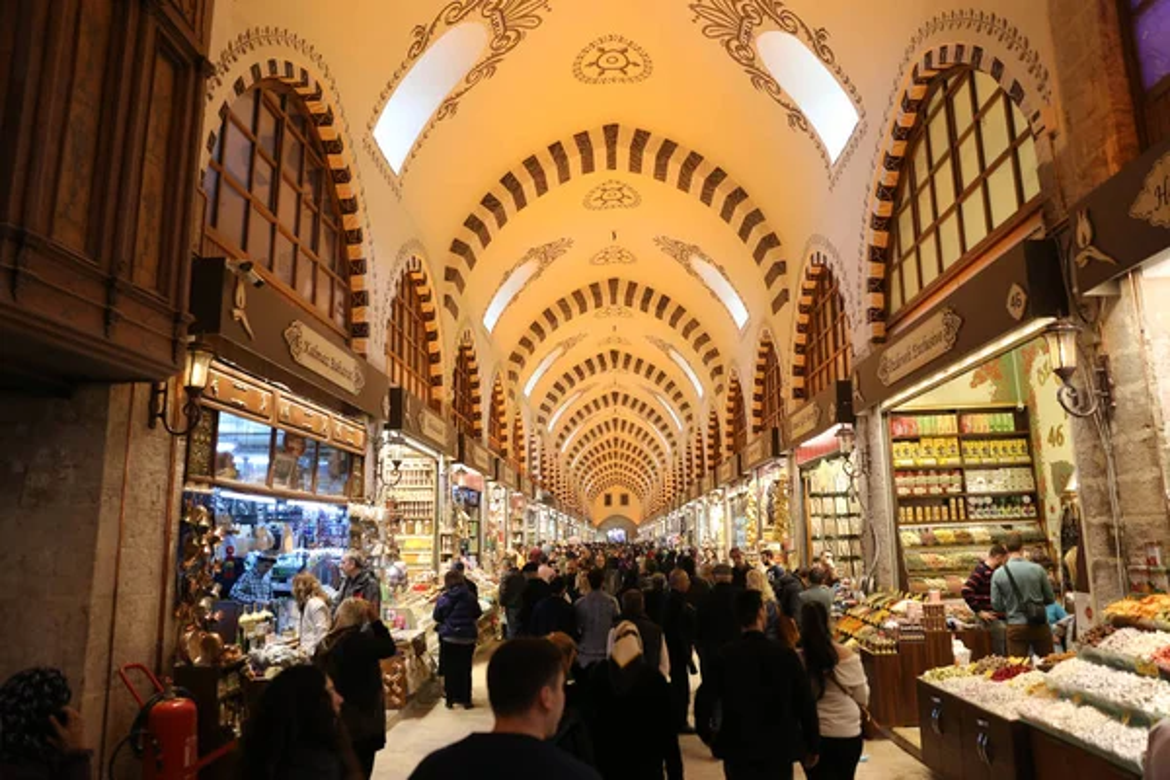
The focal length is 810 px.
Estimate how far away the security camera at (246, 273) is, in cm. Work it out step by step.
Opposite edges: (227, 263), (266, 281)
Real span: about 25.1 cm
Apparent span = sqrt((266 - 227)^2 + (281 - 263)^2) = 43 px
Depth = focal length * real span / apparent span = 810 * 25.1 / 43 = 472.8 cm
